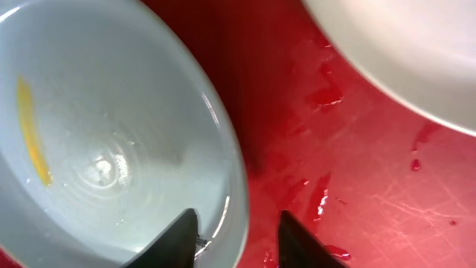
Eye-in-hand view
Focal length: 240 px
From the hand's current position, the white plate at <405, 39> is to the right.
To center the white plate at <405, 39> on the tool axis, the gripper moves 5.6 centimetres right and 6.6 centimetres up.
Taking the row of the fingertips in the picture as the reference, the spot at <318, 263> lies below it.
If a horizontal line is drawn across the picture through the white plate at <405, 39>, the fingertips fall below it.
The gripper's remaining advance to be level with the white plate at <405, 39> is 1.3 centimetres.
